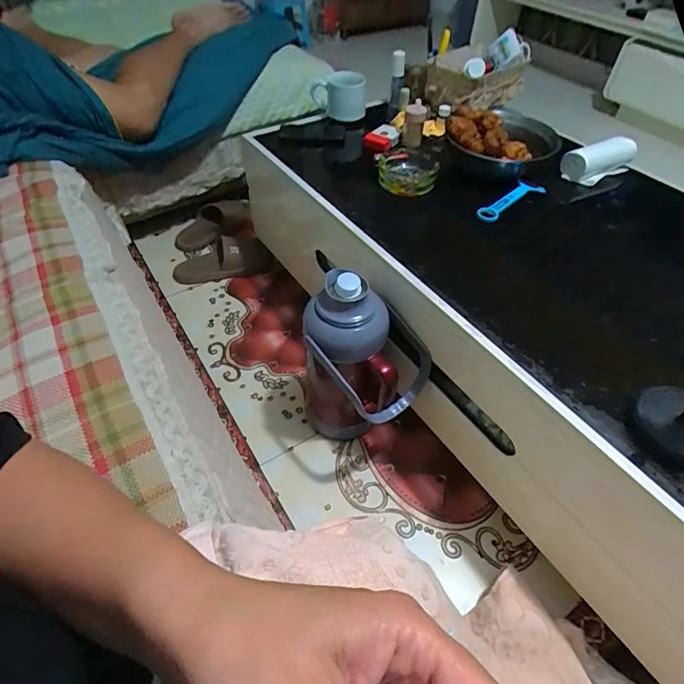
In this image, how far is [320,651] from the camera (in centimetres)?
14.8

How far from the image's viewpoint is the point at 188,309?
123.9 cm

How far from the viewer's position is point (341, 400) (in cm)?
99.0

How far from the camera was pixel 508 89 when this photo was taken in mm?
1118

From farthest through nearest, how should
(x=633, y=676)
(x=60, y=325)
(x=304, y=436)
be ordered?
(x=304, y=436) → (x=633, y=676) → (x=60, y=325)

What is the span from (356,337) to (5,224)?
638 millimetres

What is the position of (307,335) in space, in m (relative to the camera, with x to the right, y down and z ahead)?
(-0.060, -0.011, 0.764)

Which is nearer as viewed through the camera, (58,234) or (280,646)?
(280,646)

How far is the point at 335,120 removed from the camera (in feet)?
3.955

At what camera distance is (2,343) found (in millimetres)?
609

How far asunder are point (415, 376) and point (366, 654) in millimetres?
662

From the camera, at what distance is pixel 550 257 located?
860mm

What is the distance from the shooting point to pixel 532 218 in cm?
89.2

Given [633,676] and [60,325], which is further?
[633,676]

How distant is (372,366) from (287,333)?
1.431ft

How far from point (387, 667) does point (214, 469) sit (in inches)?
17.19

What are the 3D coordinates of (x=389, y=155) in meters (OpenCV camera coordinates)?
(0.108, -0.424, 1.011)

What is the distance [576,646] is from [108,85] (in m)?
1.461

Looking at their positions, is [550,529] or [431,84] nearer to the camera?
[550,529]

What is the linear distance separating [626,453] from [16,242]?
0.947 meters

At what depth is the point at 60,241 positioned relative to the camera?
736mm

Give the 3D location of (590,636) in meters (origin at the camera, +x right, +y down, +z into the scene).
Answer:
(0.413, 0.490, 0.738)

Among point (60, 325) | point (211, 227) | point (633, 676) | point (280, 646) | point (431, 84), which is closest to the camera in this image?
point (280, 646)
